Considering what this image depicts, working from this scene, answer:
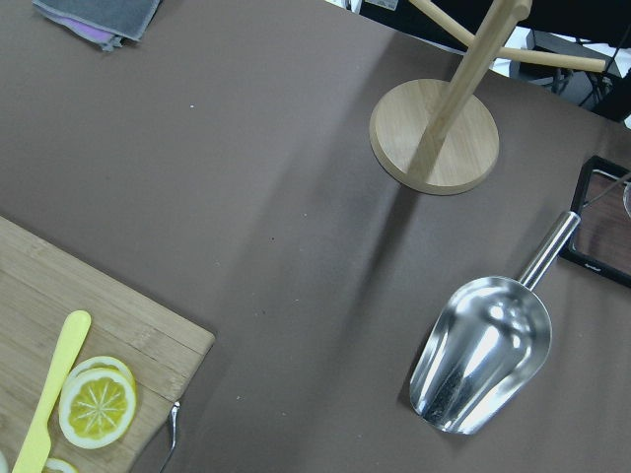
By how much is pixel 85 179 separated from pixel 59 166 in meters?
0.03

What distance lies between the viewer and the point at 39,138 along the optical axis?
19.11 inches

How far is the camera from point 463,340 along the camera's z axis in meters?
0.42

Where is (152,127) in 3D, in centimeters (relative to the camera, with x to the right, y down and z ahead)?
(-18.1, -11.8, 50.2)

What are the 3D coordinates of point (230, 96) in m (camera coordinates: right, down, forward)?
(-0.100, -0.161, 0.526)

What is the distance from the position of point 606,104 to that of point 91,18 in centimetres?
64.5

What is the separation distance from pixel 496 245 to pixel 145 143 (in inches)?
15.43

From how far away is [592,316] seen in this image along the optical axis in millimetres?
463

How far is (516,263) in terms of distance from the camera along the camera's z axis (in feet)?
1.56

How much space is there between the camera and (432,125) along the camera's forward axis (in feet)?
1.66

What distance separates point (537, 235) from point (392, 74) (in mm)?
253

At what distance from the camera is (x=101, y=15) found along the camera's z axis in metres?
0.54

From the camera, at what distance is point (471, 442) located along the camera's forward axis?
409mm

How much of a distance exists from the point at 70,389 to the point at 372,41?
50.1 centimetres

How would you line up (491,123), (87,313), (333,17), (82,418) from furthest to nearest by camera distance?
(333,17) → (491,123) → (87,313) → (82,418)

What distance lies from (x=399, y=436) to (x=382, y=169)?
0.27 m

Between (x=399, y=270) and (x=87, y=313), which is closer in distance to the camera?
(x=87, y=313)

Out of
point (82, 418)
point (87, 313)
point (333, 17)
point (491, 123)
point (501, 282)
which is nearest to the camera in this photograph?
point (82, 418)

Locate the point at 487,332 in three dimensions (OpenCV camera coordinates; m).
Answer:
(0.157, 0.090, 0.419)

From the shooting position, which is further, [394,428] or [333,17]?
[333,17]

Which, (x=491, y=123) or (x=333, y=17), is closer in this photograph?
(x=491, y=123)

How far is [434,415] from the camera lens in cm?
40.4

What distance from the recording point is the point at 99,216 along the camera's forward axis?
0.46 m
